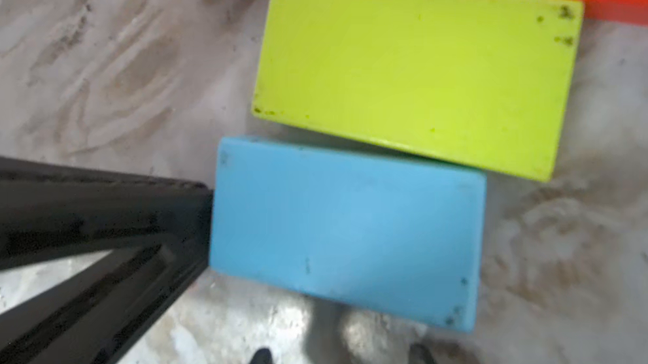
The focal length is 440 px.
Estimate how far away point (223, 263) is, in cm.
9.6
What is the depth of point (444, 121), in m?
0.081
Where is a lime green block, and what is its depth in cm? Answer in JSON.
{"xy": [431, 70], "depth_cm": 8.2}
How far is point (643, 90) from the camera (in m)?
0.083
